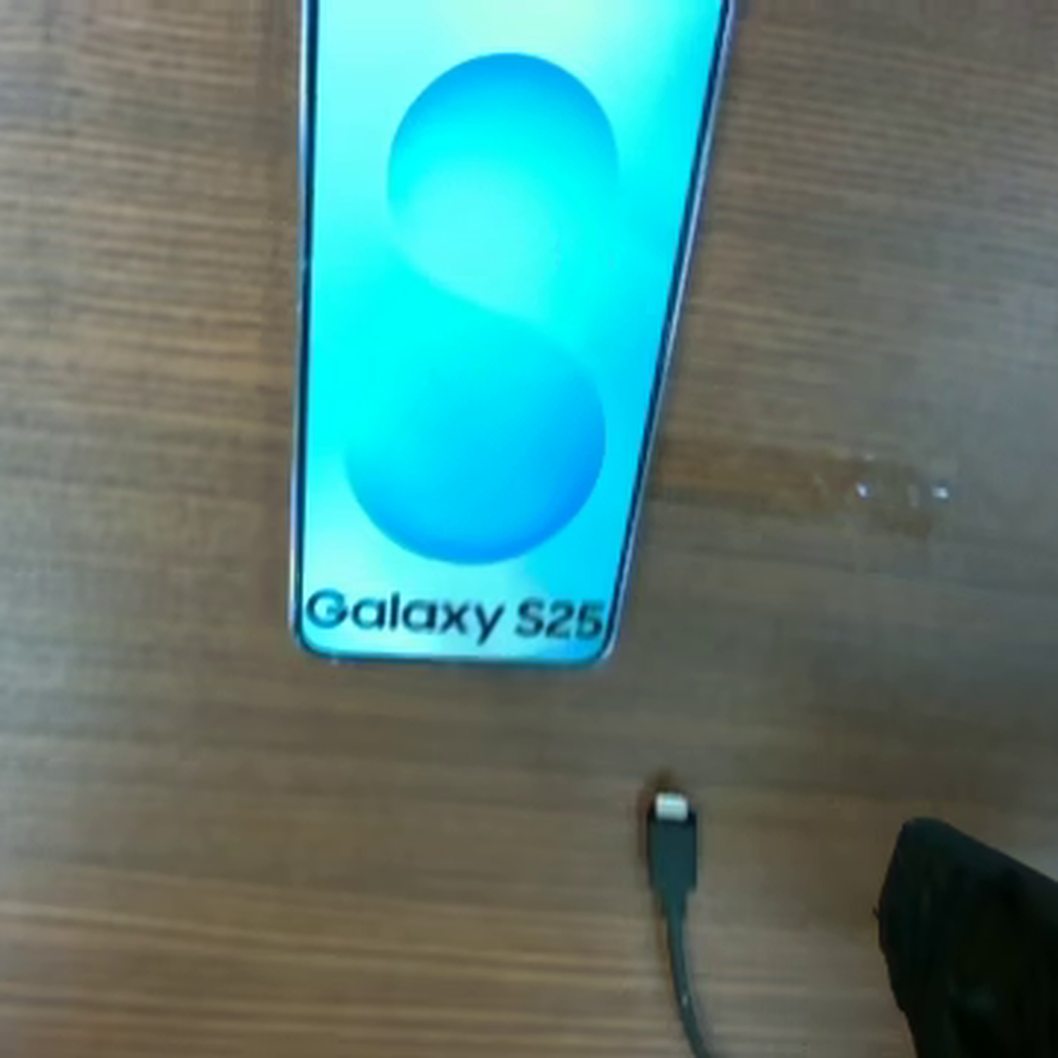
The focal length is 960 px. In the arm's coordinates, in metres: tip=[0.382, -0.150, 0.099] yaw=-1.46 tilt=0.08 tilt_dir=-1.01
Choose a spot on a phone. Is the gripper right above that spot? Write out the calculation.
Phone: at (492, 324)
Going straight down, the gripper lands at: (392, 490)
Offset right in the picture ≈ 0.019 m
Offset up in the picture ≈ 0.033 m
Picture right, in the arm's axes = (cos(yaw), sin(yaw)) = (cos(-1.46), sin(-1.46)) = (0.111, -0.994)
Picture up, in the arm's axes = (-sin(yaw), cos(yaw)) = (0.994, 0.111)
Move = offset right × picture right + offset up × picture up = 0.019 × (0.111, -0.994) + 0.033 × (0.994, 0.111) = (0.035, -0.015) m
Goal = tip + move = (0.382, -0.150) + (0.035, -0.015) = (0.417, -0.165) m
Distance to move = √(0.035² + (-0.015)²) = 0.038 m
Lined up (within 0.02 m)? 0.038 ≥ 0.02, so no
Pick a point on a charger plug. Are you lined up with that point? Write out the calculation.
Charger plug: at (671, 839)
Going straight down, the gripper lands at: (392, 490)
Offset right in the picture ≈ 0.070 m
Offset up in the picture ≈ -0.098 m
Picture right, in the arm's axes = (cos(yaw), sin(yaw)) = (cos(-1.46), sin(-1.46)) = (0.111, -0.994)
Picture up, in the arm's axes = (-sin(yaw), cos(yaw)) = (0.994, 0.111)
Move = offset right × picture right + offset up × picture up = 0.070 × (0.111, -0.994) + (-0.098) × (0.994, 0.111) = (-0.090, -0.080) m
Goal = tip + move = (0.382, -0.150) + (-0.090, -0.080) = (0.292, -0.230) m
Distance to move = √((-0.090)² + (-0.080)²) = 0.120 m
Lined up (within 0.02 m)? 0.120 ≥ 0.02, so no
